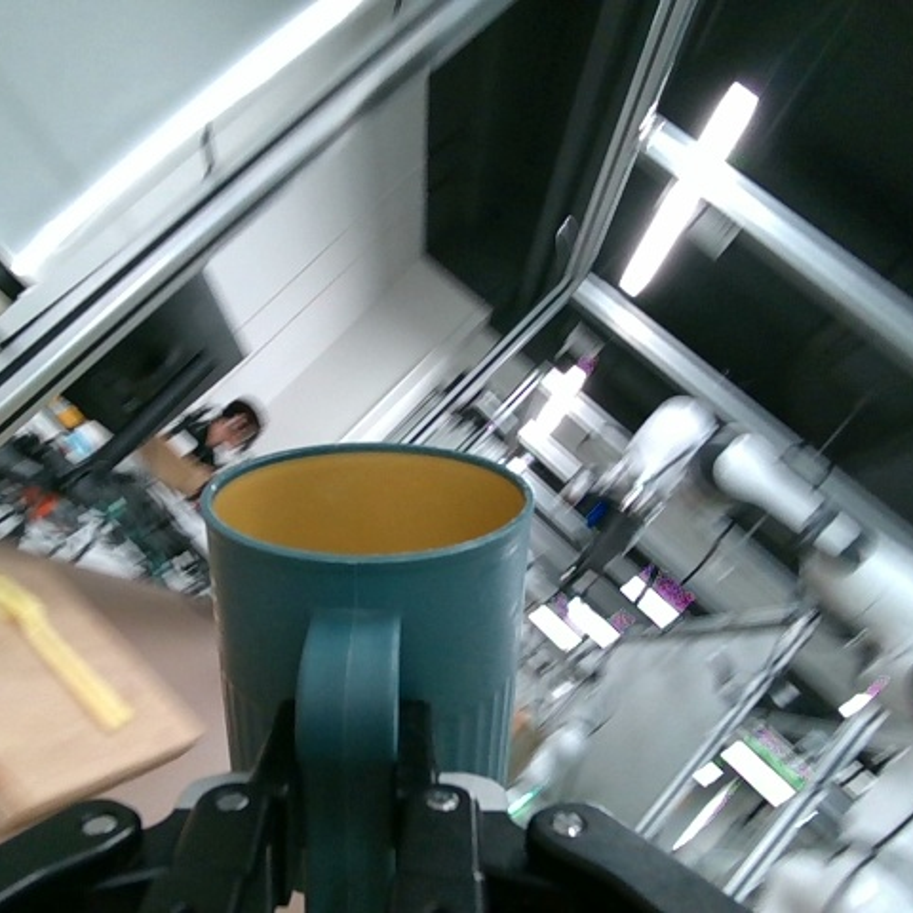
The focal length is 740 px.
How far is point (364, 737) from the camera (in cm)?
12.0
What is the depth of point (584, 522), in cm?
104.6
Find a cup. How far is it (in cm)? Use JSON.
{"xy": [366, 562], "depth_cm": 13.5}
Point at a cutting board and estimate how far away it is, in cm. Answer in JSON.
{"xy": [19, 750], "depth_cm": 42.4}
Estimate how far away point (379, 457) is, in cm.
20.5
